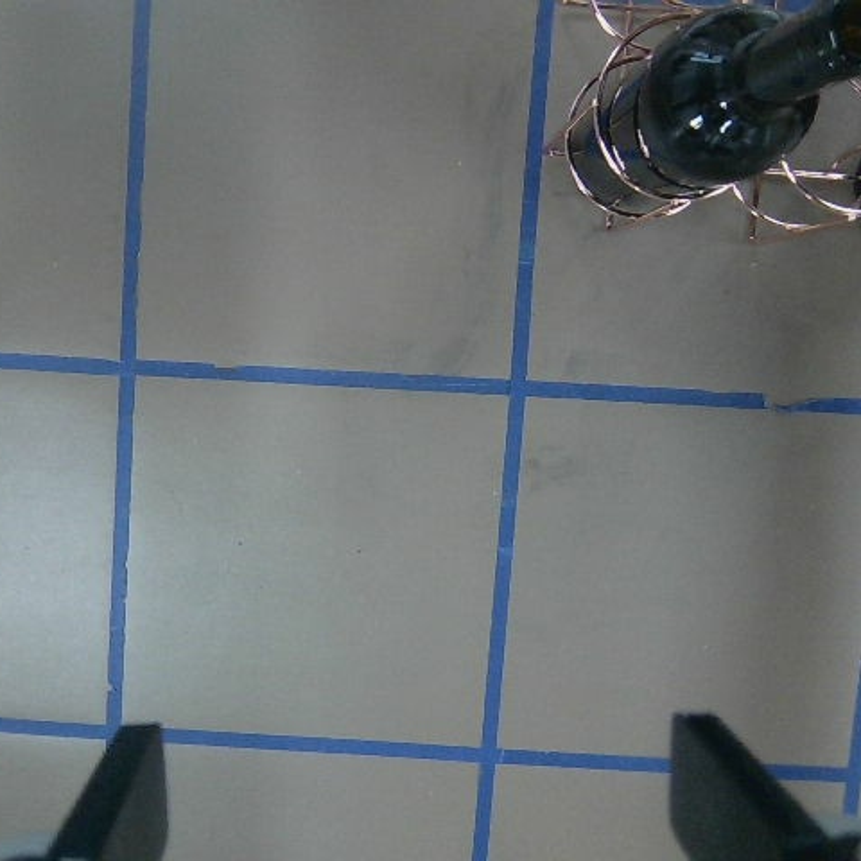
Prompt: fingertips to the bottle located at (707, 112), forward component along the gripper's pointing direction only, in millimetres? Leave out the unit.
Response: 189

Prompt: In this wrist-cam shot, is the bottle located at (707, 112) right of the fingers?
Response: Yes.

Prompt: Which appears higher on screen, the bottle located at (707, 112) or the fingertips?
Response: The bottle located at (707, 112).

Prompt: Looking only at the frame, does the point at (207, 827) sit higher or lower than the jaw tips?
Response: Lower.

